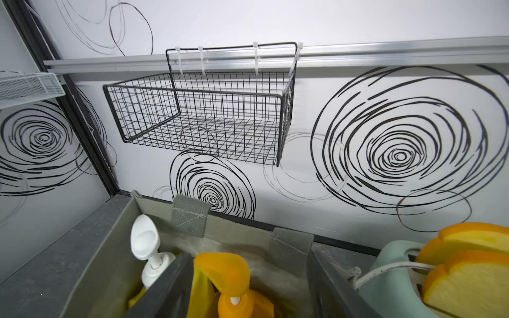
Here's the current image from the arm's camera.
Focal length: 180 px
end effector tip to the amber bottle at (223, 270) distance - 7.2 cm
